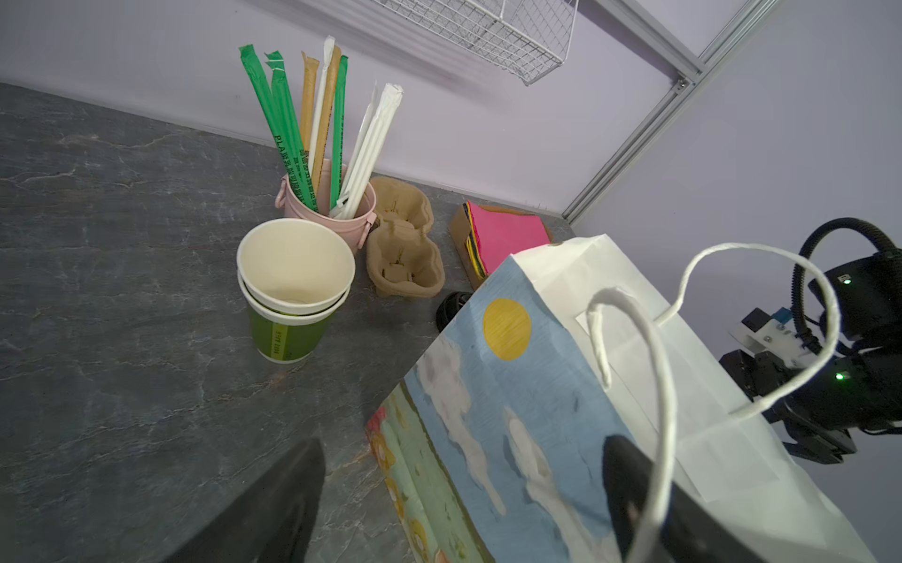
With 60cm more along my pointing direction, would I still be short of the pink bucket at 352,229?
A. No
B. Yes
A
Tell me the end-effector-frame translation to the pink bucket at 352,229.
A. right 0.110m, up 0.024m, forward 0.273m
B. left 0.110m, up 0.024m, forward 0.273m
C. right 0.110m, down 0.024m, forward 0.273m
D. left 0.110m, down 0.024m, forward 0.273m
D
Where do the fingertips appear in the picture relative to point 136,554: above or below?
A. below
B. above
B
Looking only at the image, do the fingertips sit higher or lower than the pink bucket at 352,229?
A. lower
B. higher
A
